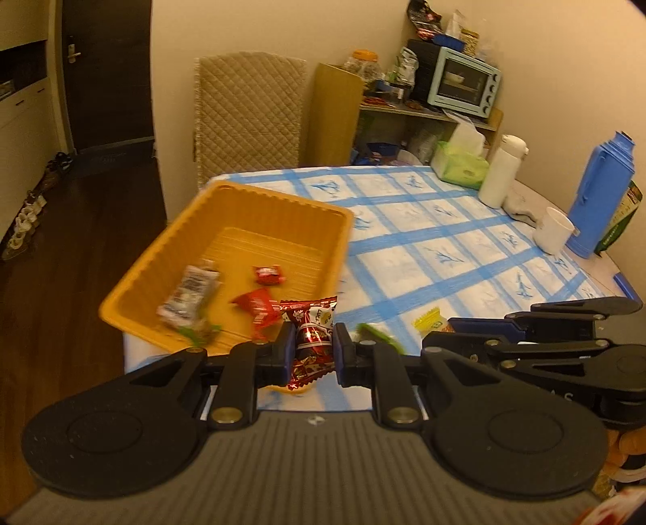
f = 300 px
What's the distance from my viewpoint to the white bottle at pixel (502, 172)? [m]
0.598 m
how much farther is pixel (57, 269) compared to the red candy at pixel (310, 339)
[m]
1.047 m
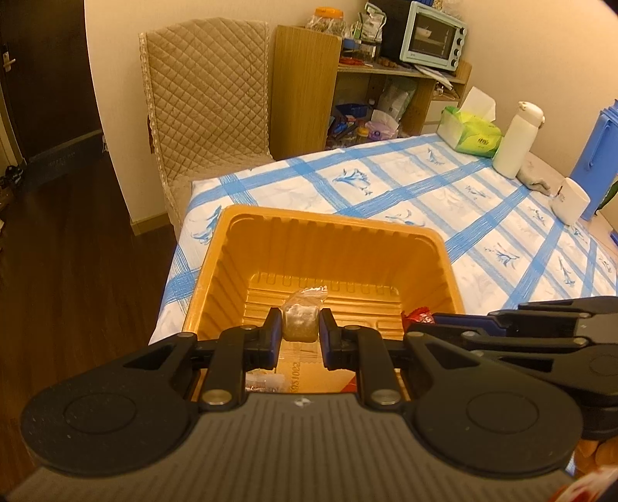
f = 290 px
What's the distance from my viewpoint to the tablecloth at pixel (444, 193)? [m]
0.440 m
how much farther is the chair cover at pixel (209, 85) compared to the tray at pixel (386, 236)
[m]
0.537 m
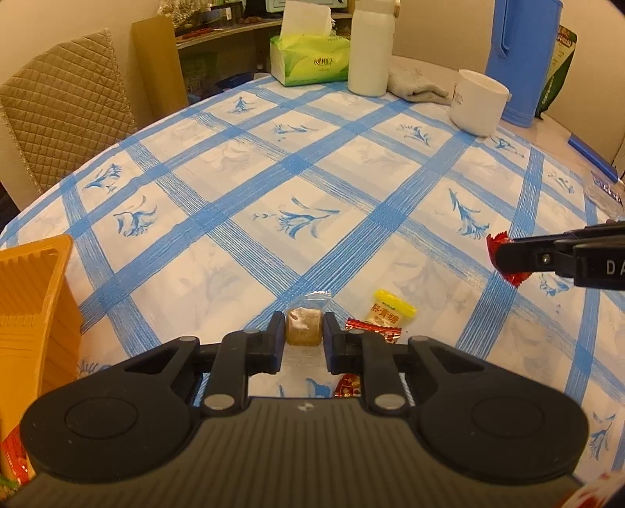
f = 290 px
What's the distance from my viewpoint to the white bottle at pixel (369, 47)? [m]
0.364 m
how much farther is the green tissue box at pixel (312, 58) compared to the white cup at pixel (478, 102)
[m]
0.099 m
